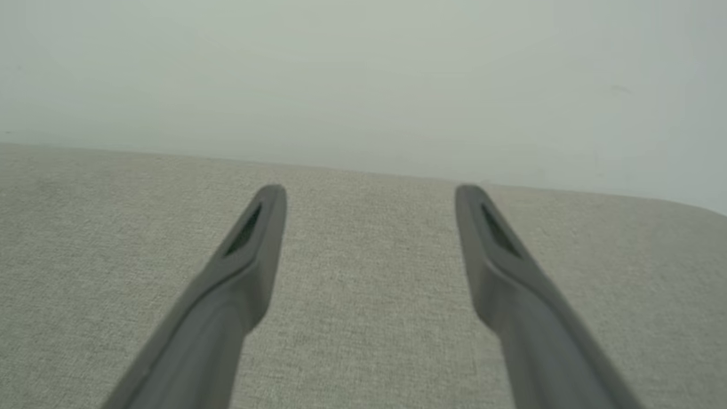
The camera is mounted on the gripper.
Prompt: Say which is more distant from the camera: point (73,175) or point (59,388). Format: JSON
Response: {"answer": "point (73,175)"}

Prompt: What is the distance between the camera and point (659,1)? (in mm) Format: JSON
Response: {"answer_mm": 483}

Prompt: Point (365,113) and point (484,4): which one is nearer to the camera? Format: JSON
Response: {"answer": "point (484,4)"}

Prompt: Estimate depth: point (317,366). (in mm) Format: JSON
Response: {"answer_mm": 252}

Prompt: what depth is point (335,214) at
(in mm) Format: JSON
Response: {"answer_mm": 381}

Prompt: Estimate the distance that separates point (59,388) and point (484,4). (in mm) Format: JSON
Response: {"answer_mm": 533}

